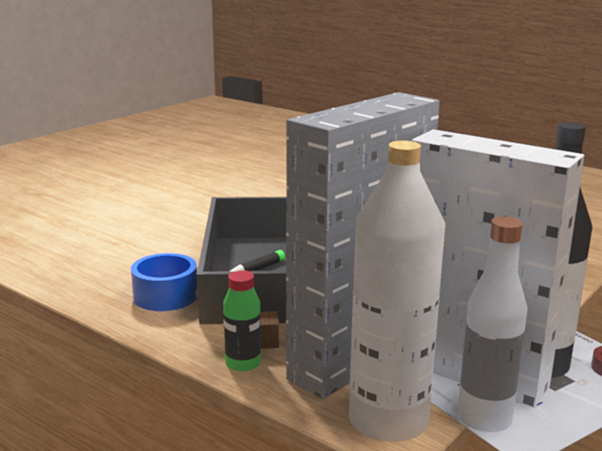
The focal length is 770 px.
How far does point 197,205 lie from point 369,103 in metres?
0.665

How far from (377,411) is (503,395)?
13.5 centimetres

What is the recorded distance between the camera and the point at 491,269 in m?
0.777

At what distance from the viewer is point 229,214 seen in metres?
1.295

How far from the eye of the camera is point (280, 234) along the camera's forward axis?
131.2 centimetres

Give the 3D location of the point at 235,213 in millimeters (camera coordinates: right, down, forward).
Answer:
(-109, -21, 1294)

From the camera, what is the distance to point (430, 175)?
33.54 inches

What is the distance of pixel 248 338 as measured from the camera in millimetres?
921

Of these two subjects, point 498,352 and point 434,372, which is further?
point 434,372

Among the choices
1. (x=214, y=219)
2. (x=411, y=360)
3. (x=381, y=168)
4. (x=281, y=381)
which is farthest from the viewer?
(x=214, y=219)

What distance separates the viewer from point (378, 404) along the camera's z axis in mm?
798

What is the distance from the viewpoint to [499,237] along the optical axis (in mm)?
762

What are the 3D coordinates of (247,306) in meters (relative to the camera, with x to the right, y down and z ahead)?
(-0.063, 0.095, 0.906)

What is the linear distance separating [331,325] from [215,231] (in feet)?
1.512

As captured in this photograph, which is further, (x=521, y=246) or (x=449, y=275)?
(x=449, y=275)

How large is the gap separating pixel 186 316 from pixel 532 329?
1.532 ft

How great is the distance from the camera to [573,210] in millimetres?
816
